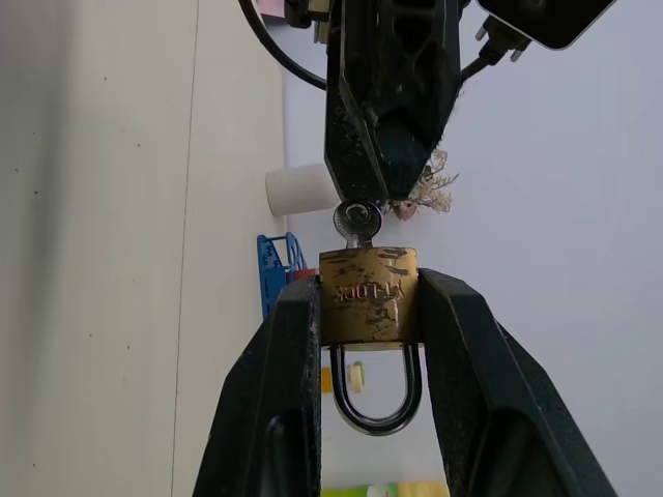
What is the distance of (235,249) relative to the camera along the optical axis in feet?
1.511

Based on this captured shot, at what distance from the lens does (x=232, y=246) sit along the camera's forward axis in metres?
0.448

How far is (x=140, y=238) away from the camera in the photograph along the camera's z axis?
0.886ft

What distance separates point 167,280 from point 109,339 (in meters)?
0.078

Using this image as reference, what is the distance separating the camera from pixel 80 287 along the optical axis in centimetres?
21.0

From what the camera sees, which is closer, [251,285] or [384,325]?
[384,325]

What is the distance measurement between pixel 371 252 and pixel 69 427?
0.184 m

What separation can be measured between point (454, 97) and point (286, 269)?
0.461 meters

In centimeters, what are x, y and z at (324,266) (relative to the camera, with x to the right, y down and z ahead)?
(0.0, 0.4, 9.8)

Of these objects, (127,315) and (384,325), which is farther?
(127,315)

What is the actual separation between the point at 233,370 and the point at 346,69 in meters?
0.066

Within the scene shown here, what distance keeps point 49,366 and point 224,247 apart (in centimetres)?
24.2

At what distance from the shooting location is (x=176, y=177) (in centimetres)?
33.2

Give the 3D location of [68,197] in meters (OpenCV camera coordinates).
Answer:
(-0.134, -0.026, 0.210)

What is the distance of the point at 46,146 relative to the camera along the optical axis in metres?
0.199

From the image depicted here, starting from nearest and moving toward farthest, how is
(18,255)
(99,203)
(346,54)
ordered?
1. (346,54)
2. (18,255)
3. (99,203)

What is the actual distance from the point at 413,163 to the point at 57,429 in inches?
7.84

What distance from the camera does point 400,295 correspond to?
94 millimetres

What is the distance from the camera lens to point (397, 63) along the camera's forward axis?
0.084m

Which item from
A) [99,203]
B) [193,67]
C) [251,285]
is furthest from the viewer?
[251,285]

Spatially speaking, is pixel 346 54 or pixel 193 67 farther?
pixel 193 67

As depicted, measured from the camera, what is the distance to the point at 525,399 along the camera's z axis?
60 mm

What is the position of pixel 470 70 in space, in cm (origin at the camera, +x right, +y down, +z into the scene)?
(5.7, -7.0, 16.1)
